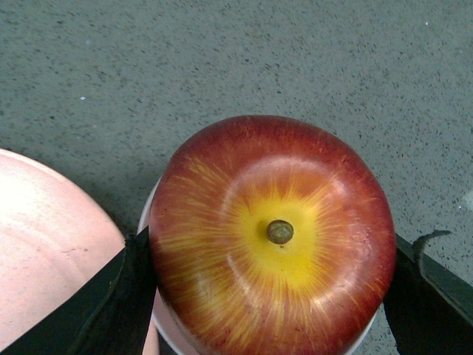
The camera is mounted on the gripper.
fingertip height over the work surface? 81mm.
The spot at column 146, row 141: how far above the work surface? 0mm.
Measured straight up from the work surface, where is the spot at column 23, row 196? 15mm.
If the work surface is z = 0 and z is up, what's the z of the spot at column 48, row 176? 27mm.
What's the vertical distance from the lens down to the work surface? 180mm.
